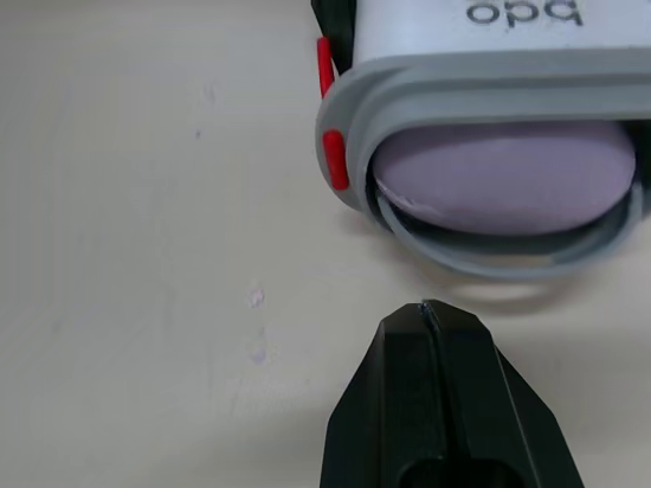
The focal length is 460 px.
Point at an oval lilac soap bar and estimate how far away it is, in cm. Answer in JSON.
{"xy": [516, 178], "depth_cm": 8.5}
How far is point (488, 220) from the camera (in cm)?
9.0
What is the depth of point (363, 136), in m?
0.086
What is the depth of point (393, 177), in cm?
8.9
